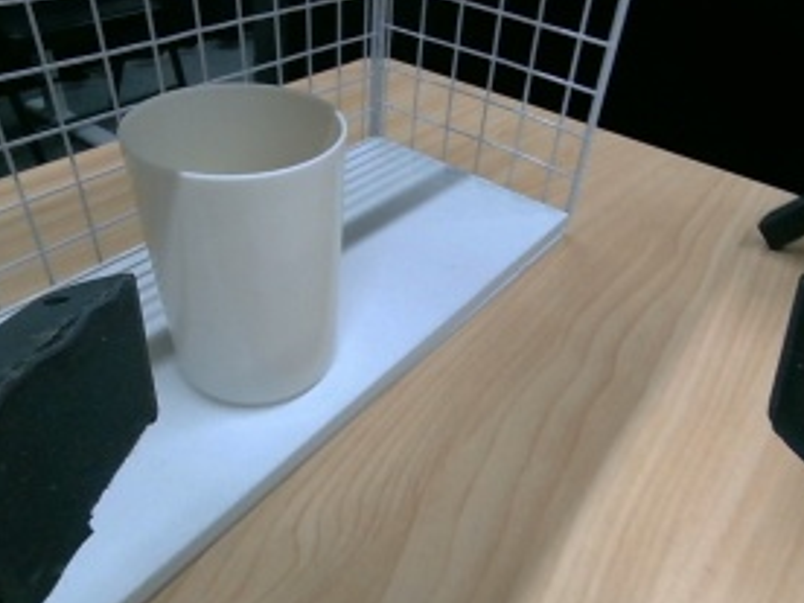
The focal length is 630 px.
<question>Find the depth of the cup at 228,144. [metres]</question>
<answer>0.241</answer>
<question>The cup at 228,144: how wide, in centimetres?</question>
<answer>6.2</answer>
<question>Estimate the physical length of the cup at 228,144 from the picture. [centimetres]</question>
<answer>11.8</answer>
